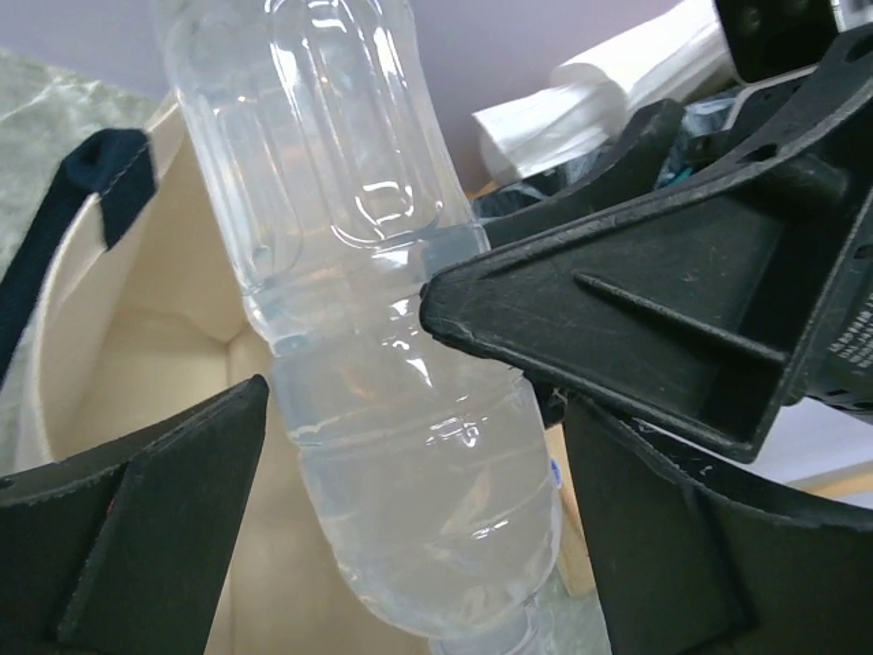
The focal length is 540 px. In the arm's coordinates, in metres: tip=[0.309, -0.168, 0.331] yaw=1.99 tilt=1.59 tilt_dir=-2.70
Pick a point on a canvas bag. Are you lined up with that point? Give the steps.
Canvas bag: pixel (143, 333)
Where the gripper would land if it went straight down: (413, 394)
Gap right in the image ≈ -0.037 m
Gap up in the image ≈ 0.183 m
Image right, in the arm's axes = (cos(yaw), sin(yaw)) = (cos(1.99), sin(1.99)) = (-0.407, 0.913)
Image up, in the arm's axes = (-sin(yaw), cos(yaw)) = (-0.913, -0.407)
Move = gap right * image right + gap up * image up = -0.037 * (-0.407, 0.913) + 0.183 * (-0.913, -0.407) = (-0.152, -0.108) m
Goal = tip + move = (0.309, -0.168) + (-0.152, -0.108) = (0.157, -0.276) m
Distance to move = sqrt((-0.152)^2 + (-0.108)^2) = 0.186 m
Lined up (within 0.02 m)? 0.186 >= 0.02, so no
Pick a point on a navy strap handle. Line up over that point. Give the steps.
Navy strap handle: pixel (111, 167)
Where the gripper would land if it went straight down: (413, 394)
Gap right in the image ≈ -0.095 m
Gap up in the image ≈ 0.077 m
Image right, in the arm's axes = (cos(yaw), sin(yaw)) = (cos(1.99), sin(1.99)) = (-0.407, 0.913)
Image up, in the arm's axes = (-sin(yaw), cos(yaw)) = (-0.913, -0.407)
Move = gap right * image right + gap up * image up = -0.095 * (-0.407, 0.913) + 0.077 * (-0.913, -0.407) = (-0.032, -0.118) m
Goal = tip + move = (0.309, -0.168) + (-0.032, -0.118) = (0.277, -0.286) m
Distance to move = sqrt((-0.032)^2 + (-0.118)^2) = 0.122 m
Lined up before moving (within 0.02 m)? 0.122 >= 0.02, so no
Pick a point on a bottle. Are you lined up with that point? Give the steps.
Bottle: pixel (341, 205)
Where the gripper would land if it went straight down: (413, 394)
Gap right in the image ≈ -0.045 m
Gap up in the image ≈ 0.019 m
Image right, in the arm's axes = (cos(yaw), sin(yaw)) = (cos(1.99), sin(1.99)) = (-0.407, 0.913)
Image up, in the arm's axes = (-sin(yaw), cos(yaw)) = (-0.913, -0.407)
Move = gap right * image right + gap up * image up = -0.045 * (-0.407, 0.913) + 0.019 * (-0.913, -0.407) = (0.001, -0.049) m
Goal = tip + move = (0.309, -0.168) + (0.001, -0.049) = (0.310, -0.217) m
Distance to move = sqrt(0.001^2 + (-0.049)^2) = 0.049 m
Lined up (within 0.02 m)? 0.049 >= 0.02, so no
